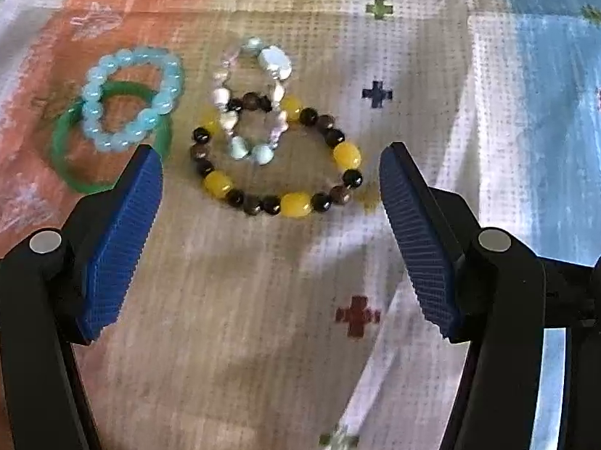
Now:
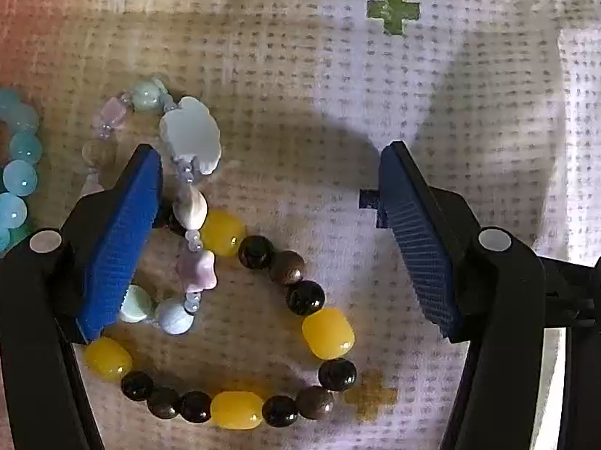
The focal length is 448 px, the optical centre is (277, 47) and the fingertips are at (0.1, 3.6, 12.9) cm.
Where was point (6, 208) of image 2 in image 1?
[147, 116]
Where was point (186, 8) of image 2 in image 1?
[271, 9]
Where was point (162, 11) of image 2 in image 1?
[257, 10]
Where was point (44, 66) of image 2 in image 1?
[183, 37]
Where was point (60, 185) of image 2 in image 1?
[191, 98]
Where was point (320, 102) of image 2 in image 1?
[341, 49]
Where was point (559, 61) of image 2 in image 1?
[468, 30]
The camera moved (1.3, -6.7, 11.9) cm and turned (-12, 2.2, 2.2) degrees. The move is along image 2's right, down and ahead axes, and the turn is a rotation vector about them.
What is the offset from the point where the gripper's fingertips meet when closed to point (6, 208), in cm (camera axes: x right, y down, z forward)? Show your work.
In image 1: (147, 116)
Lens distortion: too large to triangulate
Estimated depth ≈ 11.4 cm
Right of the camera ≈ -8.5 cm
Down from the camera ≈ 5.0 cm
Offset = (right, down, depth) - fingertips = (-8.5, 5.0, 11.4) - (0.1, 3.6, 12.9) = (-8.6, 1.4, -1.5) cm
Between the fingers? no
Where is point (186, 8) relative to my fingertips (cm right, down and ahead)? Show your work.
In image 1: (271, 9)
Lens distortion: small
Without the rotation = (271, 9) rotated by (12, -2.2, -2.2) degrees = (250, -88)
Parallax in y = -88 - 8 = -96 px
Pixels from centre = -88 - 47 = -135 px
Depth = (focal length * move down - pixels from centre * move ahead) / parallax = (448 * (-6.7) - (-135) * 11.9) / (-96) = (-3001.6 - (-1606.5)) / (-96) = -1395.1 / (-96) = 14.5 cm
Right of the camera = (x - centre x) * depth / focal length = (186 - 277) * 14.5 / 448 = -2.9 cm
Down from the camera = (y - centre y) * depth / focal length = (8 - 47) * 14.5 / 448 = -1.3 cm
Offset = (right, down, depth) - fingertips = (-2.9, -1.3, 14.5) - (0.1, 3.6, 12.9) = (-3.0, -4.9, 1.6) cm
Between the fingers? no
